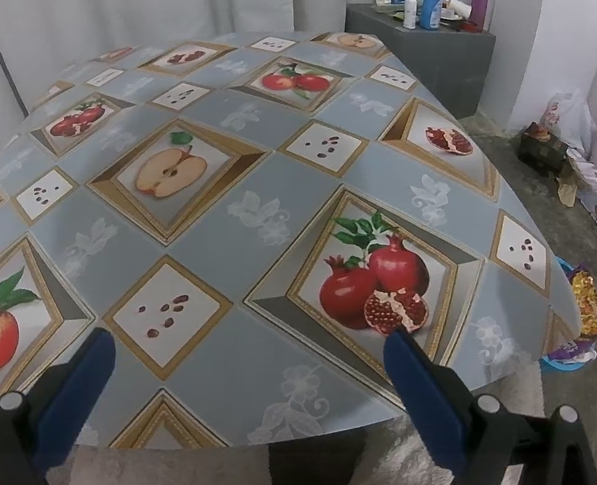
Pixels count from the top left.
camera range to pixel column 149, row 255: 22.3 cm.
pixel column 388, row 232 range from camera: 24.2 cm.
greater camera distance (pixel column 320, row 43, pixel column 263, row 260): Pixel column 320, row 43.
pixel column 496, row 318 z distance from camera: 20.1 cm.
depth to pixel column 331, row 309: 20.4 cm.
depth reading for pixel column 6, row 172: 28.2 cm.
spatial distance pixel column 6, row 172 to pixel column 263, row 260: 34.9 cm.
